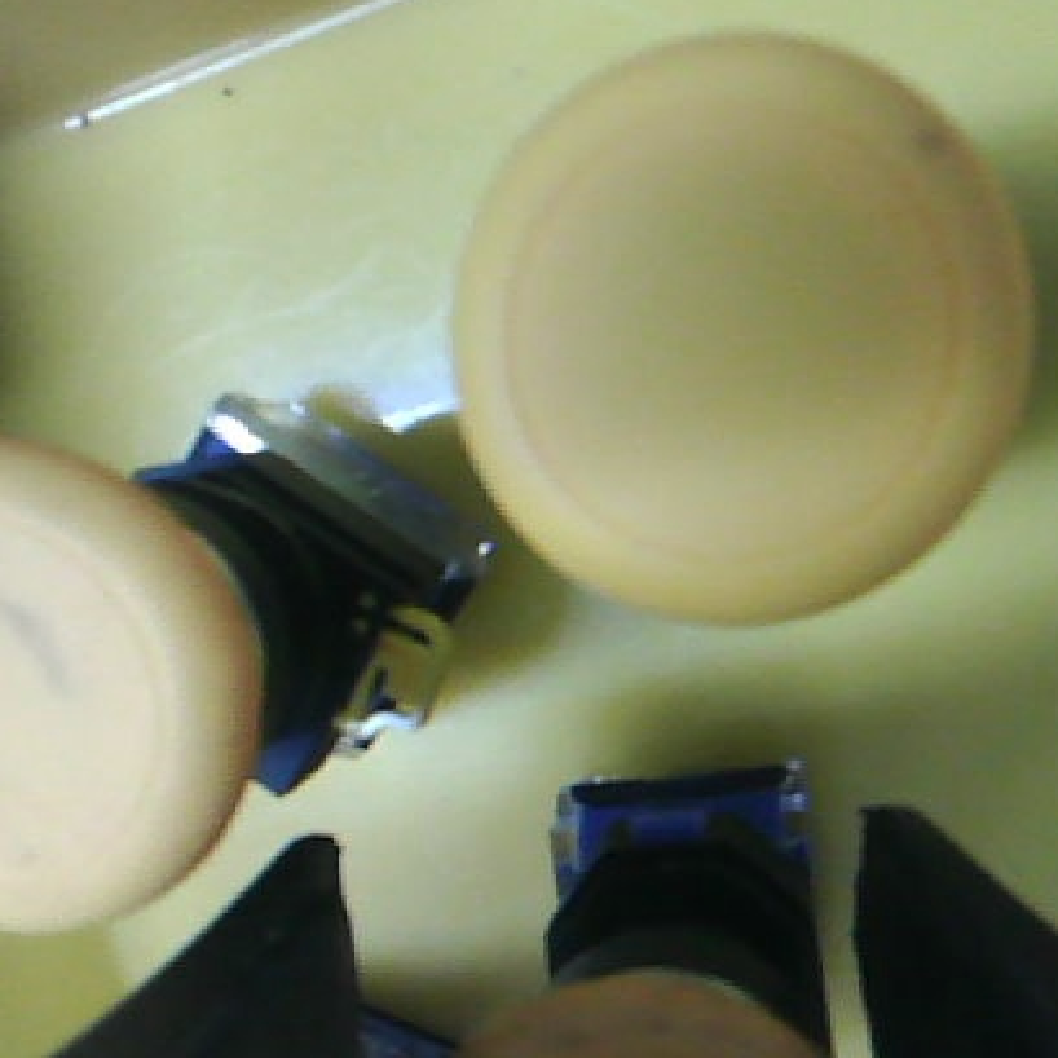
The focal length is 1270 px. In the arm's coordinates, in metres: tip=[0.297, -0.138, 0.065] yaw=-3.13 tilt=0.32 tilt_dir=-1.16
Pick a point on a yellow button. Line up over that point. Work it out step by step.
Yellow button: pixel (741, 327)
Going straight down, the gripper lands at: (623, 925)
Offset right in the picture ≈ 0.013 m
Offset up in the picture ≈ 0.050 m
Picture right, in the arm's axes = (cos(yaw), sin(yaw)) = (cos(-3.13), sin(-3.13)) = (-1.000, -0.012)
Picture up, in the arm's axes = (-sin(yaw), cos(yaw)) = (0.012, -1.000)
Move = offset right × picture right + offset up × picture up = 0.013 × (-1.000, -0.012) + 0.050 × (0.012, -1.000) = (-0.012, -0.050) m
Target = tip + move = (0.297, -0.138) + (-0.012, -0.050) = (0.285, -0.188) m
Distance to move = √((-0.012)² + (-0.050)²) = 0.051 m
Lined up to begin with (within 0.02 m)? 0.051 ≥ 0.02, so no
